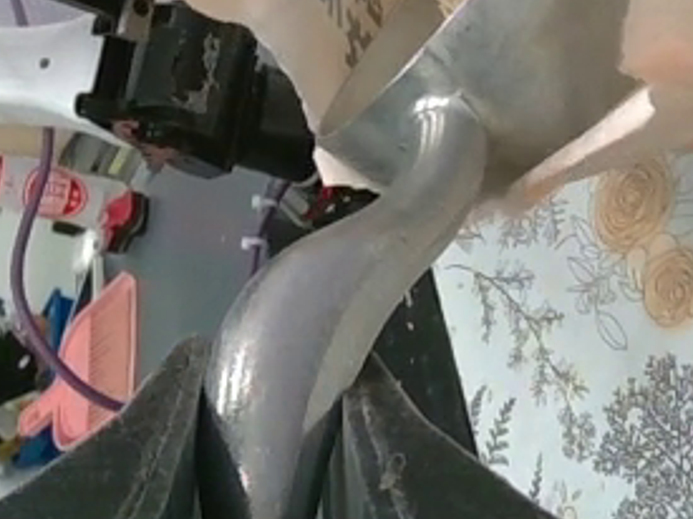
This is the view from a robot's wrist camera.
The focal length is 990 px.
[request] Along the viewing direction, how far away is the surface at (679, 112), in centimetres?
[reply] That's 17.6 cm.
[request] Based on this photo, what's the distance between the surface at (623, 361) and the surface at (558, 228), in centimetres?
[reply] I'd say 6.9 cm.
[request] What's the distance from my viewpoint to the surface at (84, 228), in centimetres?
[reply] Depth: 109.3 cm.
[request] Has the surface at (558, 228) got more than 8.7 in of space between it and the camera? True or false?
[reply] True.
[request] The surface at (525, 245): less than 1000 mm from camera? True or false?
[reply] True.
